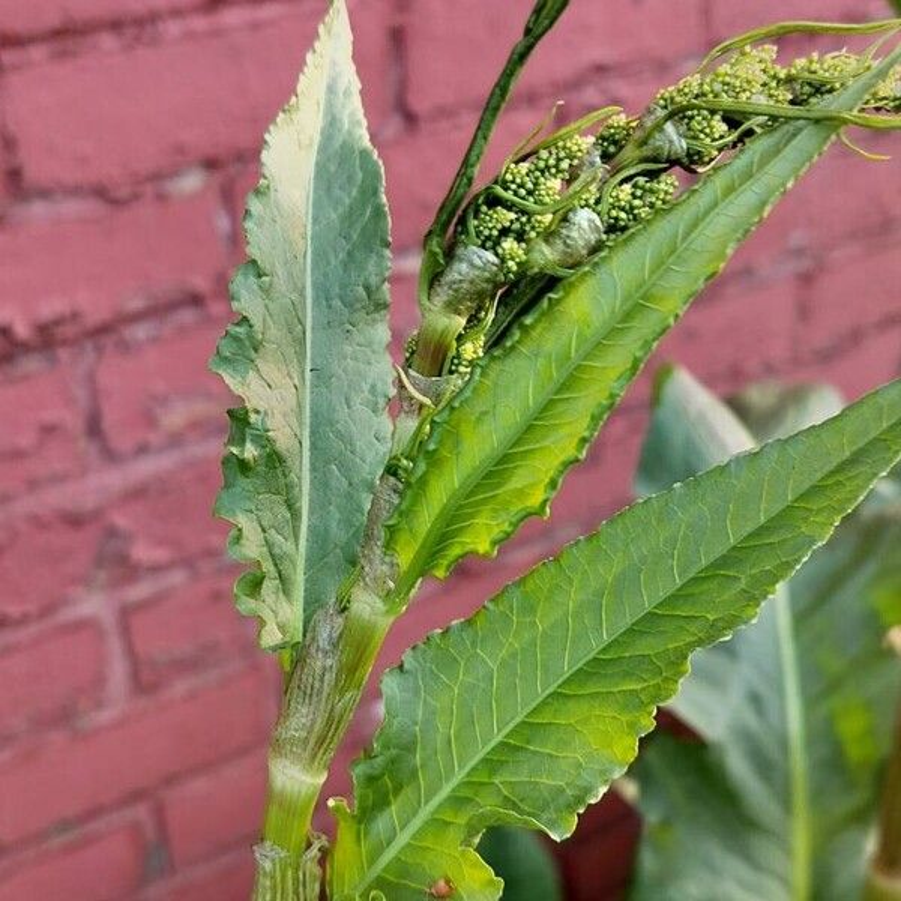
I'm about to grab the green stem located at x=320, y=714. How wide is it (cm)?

1.4 centimeters

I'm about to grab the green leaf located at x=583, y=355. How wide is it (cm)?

2.4 centimeters

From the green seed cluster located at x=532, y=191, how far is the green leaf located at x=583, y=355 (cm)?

3.5 centimeters

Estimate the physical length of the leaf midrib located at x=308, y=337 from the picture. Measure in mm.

136 millimeters

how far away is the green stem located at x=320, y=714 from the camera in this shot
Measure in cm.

40.7 centimeters

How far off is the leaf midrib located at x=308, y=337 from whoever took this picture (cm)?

41.9 centimeters

